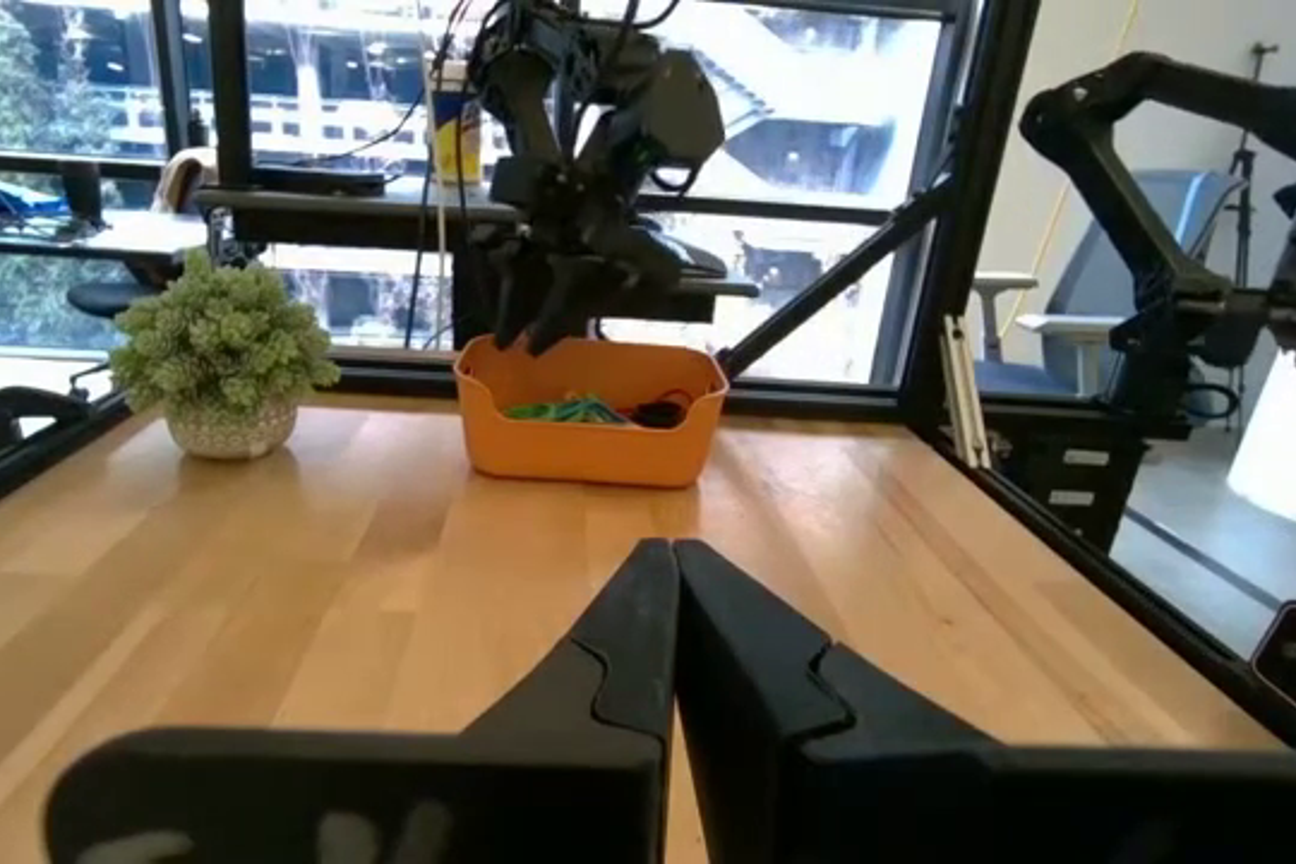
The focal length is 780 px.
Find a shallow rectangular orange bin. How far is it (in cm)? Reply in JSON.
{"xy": [627, 373], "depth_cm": 67.8}
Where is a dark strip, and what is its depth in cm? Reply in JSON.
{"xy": [1155, 529], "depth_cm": 265.2}
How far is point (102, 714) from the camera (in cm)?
32.9
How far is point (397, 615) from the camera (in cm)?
41.2
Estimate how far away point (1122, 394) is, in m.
0.792
